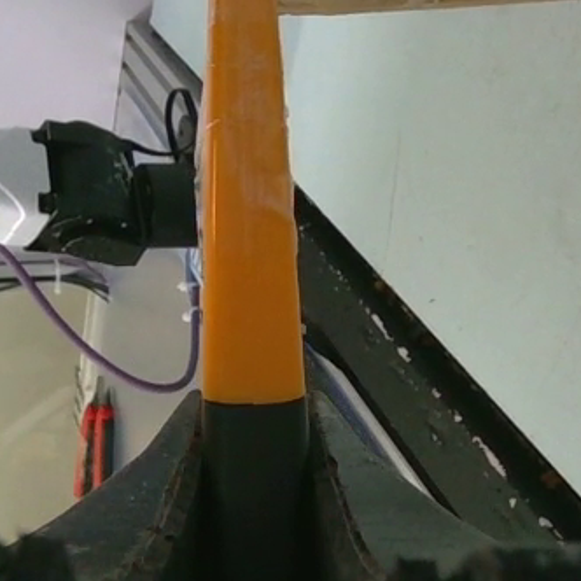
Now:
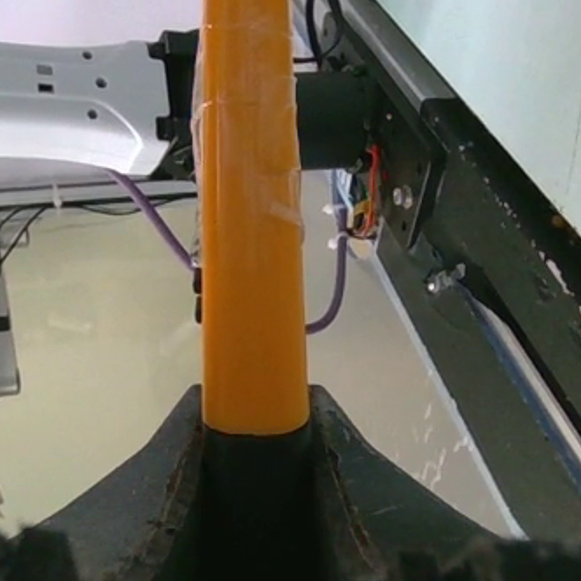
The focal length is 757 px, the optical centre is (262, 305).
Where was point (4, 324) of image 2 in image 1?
out of view
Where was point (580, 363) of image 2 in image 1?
[399, 394]
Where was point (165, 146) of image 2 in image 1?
[46, 218]
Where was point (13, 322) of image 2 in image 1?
out of view
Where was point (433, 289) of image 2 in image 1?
hidden
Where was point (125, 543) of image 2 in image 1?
on the gripper
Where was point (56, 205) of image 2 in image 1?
out of view
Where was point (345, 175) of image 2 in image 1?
[199, 255]
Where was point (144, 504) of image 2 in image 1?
on the gripper
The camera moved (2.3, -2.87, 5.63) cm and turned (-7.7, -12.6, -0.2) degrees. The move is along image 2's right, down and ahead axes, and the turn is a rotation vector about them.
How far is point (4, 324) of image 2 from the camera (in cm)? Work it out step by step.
Match in image 1: out of view, so can't triangulate
Depth ≈ 86.9 cm
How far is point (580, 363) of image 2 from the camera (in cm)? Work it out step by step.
Match in image 1: (399, 394)
Lens distortion: small
Corrected for the turn = (399, 394) rotated by (7.7, 12.6, 0.2) degrees = (580, 295)
Shift in y = 295 − 363 = -68 px
Pixels from centre = 295 − 305 = -10 px
Depth = (focal length × move down − pixels from centre × move ahead) / shift = (757 × (-2.87) − (-10) × 5.63) / (-68) = (-2172.59 − (-56.3)) / (-68) = -2116.29 / (-68) = 31.1 cm
